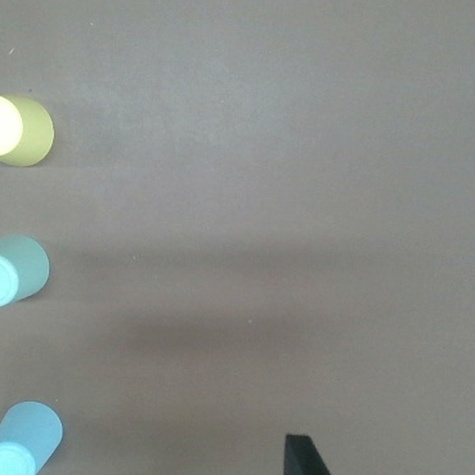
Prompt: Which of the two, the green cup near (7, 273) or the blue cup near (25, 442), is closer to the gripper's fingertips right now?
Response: The green cup.

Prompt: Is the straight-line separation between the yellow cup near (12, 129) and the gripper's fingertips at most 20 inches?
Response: Yep.

